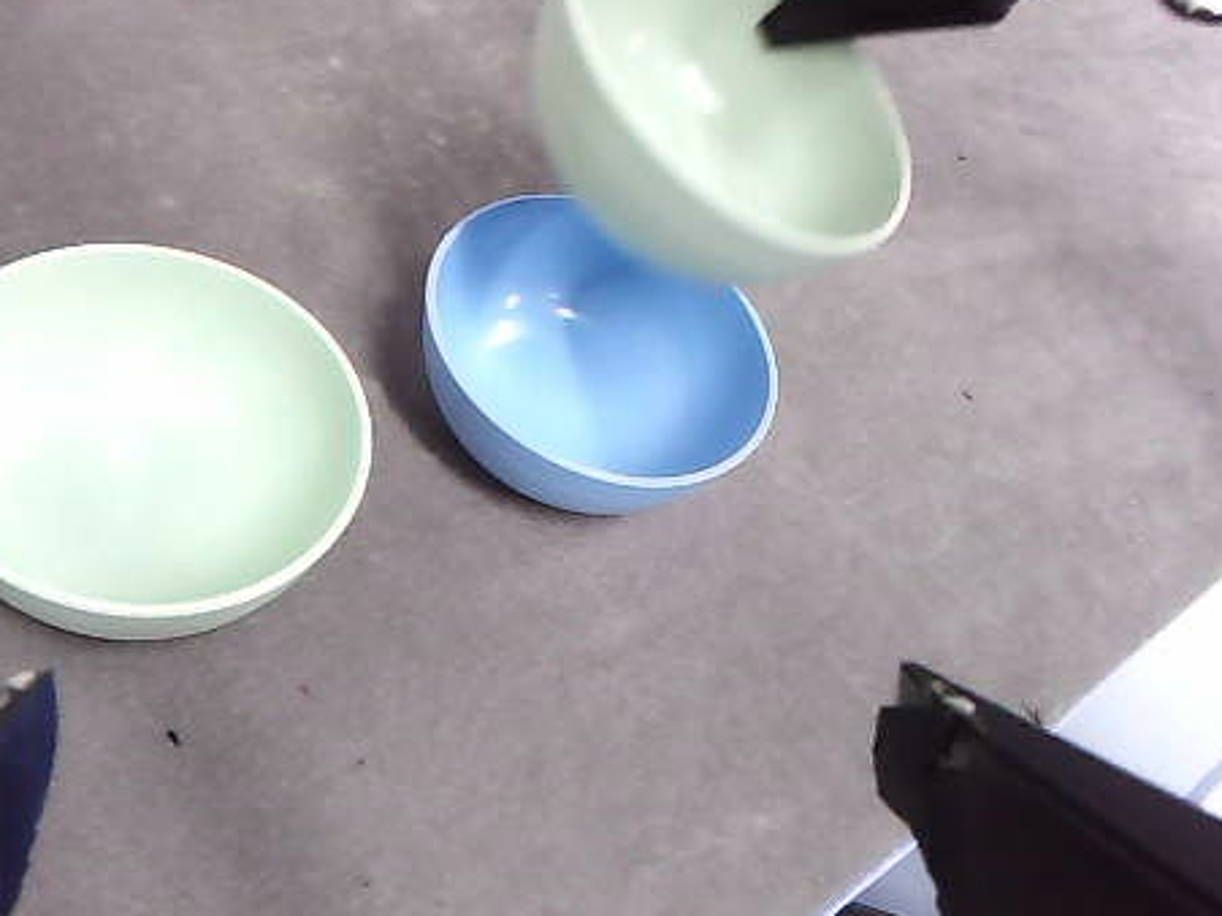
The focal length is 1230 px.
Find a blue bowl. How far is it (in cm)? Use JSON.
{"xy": [602, 380], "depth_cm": 49.9}
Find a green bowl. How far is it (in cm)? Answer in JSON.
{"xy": [134, 432], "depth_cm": 41.8}
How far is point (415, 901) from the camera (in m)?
0.37
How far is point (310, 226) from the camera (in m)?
0.52
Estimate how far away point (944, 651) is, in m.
0.48
